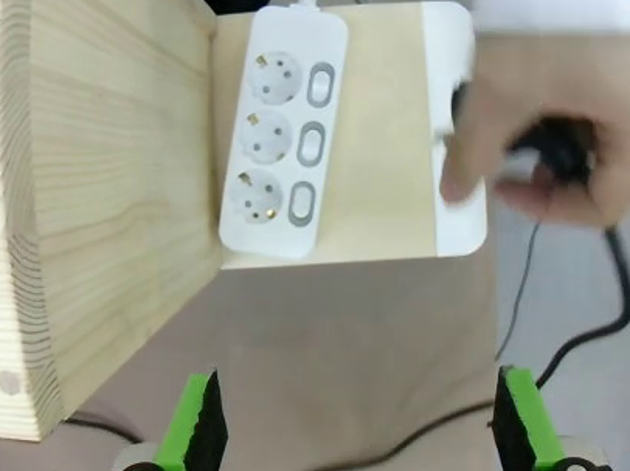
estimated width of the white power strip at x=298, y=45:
0.07 m
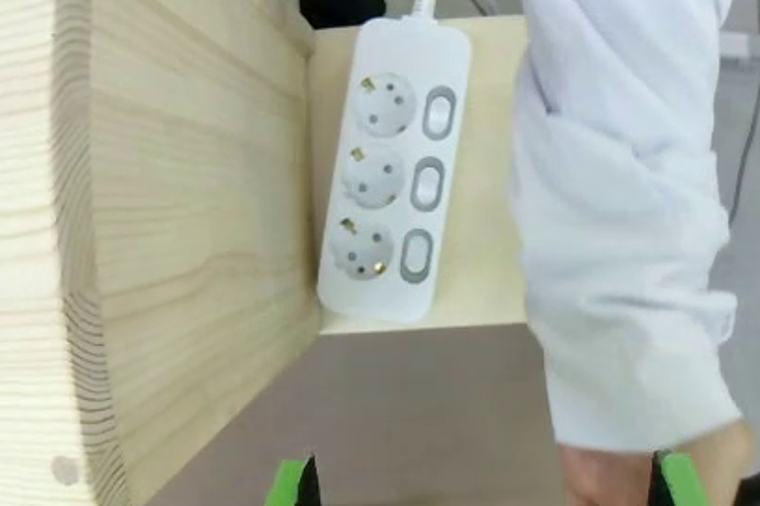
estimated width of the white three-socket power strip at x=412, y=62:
0.07 m
